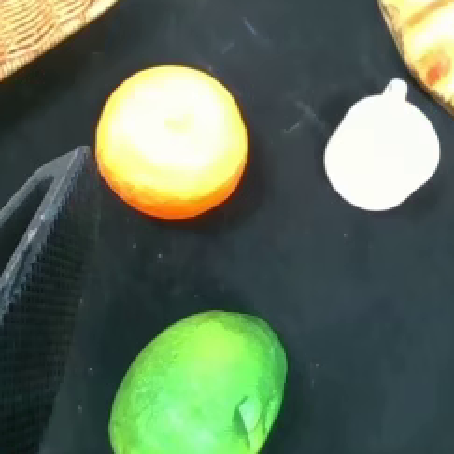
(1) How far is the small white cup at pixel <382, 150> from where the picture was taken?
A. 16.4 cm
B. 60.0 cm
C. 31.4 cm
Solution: C
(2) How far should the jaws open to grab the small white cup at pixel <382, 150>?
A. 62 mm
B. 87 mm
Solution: A
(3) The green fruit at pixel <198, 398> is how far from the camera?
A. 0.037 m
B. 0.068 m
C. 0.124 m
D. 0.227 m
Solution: D
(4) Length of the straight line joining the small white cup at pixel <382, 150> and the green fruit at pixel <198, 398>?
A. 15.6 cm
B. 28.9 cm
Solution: A
